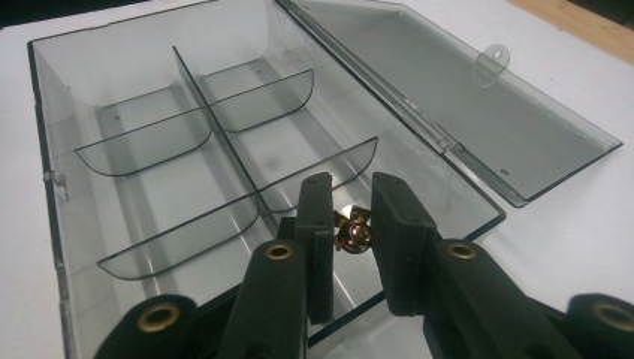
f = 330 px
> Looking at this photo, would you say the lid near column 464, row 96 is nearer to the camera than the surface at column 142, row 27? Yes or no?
No.
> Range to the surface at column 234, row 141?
18 cm.
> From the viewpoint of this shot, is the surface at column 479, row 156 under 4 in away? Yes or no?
No.
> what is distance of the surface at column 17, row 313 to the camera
12 cm.
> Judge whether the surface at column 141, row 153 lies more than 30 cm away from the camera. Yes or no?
No.
